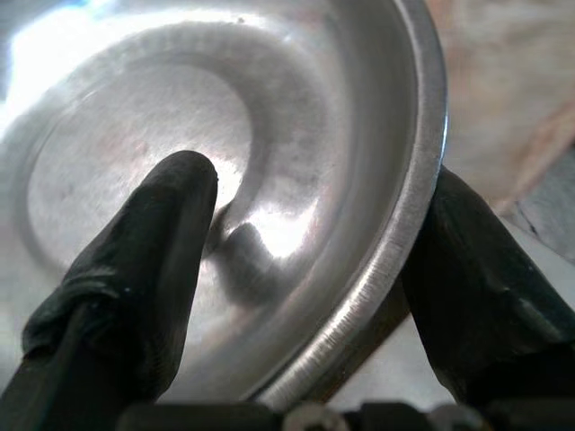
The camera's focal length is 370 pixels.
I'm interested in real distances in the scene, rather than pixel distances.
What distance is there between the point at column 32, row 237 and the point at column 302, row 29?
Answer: 12.2 centimeters
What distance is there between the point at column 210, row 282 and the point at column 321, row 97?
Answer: 6.9 centimeters
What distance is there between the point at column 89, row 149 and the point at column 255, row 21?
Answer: 8.2 centimeters
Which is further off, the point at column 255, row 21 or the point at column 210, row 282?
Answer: The point at column 255, row 21
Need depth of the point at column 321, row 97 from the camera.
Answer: 11.8 centimeters
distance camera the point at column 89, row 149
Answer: 14.0 centimeters
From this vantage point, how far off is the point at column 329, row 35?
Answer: 12.1 centimeters
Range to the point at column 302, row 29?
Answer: 12.9 centimeters
